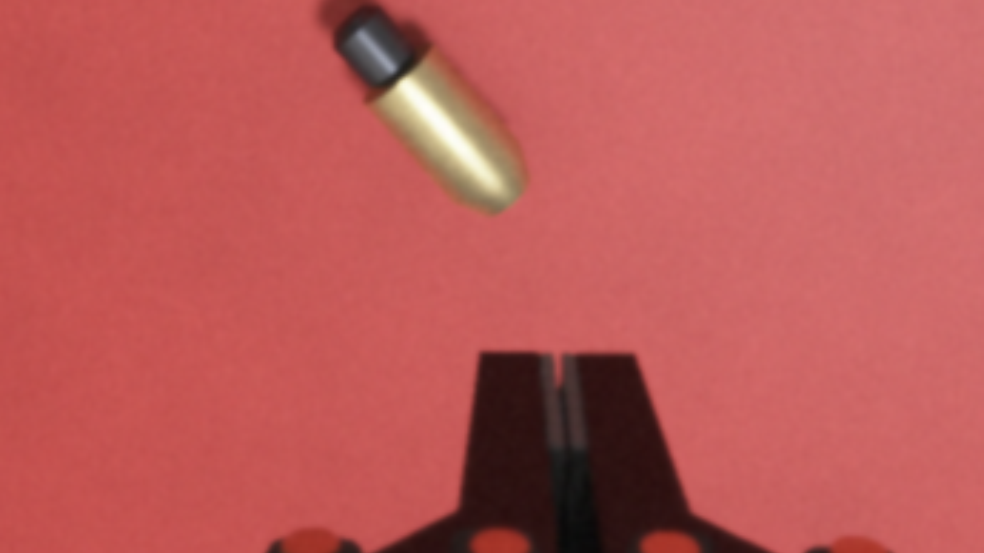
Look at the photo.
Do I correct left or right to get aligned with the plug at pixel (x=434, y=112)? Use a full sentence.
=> Relative to the end effector, the plug at pixel (x=434, y=112) falls on the left.
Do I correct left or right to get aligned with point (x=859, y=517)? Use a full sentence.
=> Relative to the end effector, point (x=859, y=517) falls on the right.
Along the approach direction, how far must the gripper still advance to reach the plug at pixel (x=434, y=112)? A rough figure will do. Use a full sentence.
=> The fingertips would come level with the plug at pixel (x=434, y=112) after a forward move of 13 cm.
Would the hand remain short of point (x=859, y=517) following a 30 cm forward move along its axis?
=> No.
